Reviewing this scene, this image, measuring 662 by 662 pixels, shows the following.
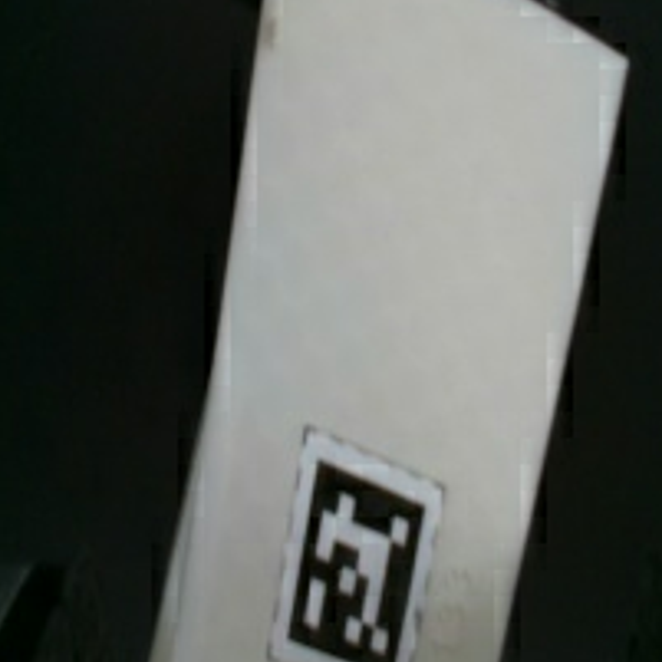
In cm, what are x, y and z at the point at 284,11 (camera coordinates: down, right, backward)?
(-2.6, -0.7, -7.7)

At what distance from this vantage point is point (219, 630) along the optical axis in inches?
3.47

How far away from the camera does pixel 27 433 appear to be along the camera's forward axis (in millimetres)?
244

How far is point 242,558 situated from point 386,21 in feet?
0.17

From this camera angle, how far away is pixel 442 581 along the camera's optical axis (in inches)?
3.54

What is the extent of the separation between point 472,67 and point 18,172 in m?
0.22

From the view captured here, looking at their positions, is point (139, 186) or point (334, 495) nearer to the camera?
point (334, 495)

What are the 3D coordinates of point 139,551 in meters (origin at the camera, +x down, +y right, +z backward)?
(0.061, -0.093, -0.257)

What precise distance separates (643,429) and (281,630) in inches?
8.96

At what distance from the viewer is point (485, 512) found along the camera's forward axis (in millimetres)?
89

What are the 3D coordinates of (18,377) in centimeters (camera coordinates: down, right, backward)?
(1.2, -14.3, -24.1)

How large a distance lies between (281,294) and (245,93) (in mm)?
166

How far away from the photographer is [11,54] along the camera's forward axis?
22.4cm

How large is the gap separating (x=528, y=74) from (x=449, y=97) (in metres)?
0.01

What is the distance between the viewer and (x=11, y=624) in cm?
6.4

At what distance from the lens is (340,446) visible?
0.280 ft

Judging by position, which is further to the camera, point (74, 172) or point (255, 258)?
point (74, 172)

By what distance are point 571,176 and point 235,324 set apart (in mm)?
55

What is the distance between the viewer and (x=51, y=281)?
237 millimetres

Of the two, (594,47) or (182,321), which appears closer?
(594,47)

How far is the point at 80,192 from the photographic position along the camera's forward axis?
23.3cm
